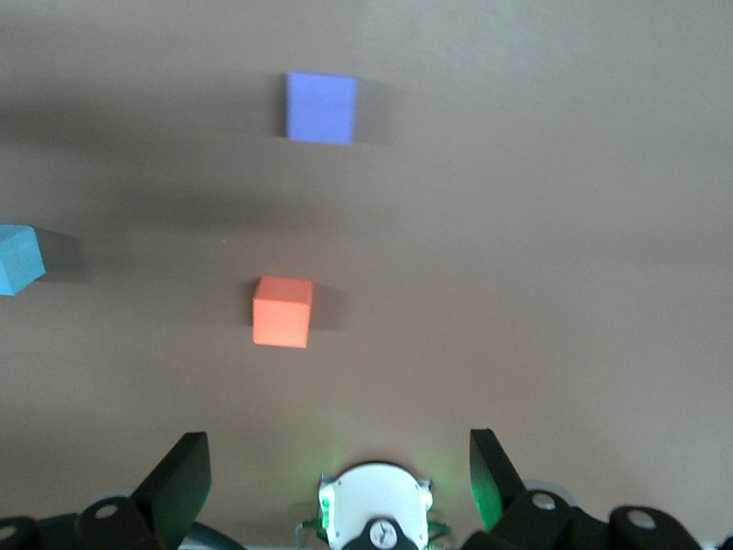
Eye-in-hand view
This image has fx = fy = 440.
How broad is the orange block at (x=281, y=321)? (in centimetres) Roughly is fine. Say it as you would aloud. six centimetres
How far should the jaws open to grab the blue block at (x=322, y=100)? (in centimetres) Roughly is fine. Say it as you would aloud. six centimetres
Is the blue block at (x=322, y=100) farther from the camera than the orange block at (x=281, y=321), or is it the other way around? the orange block
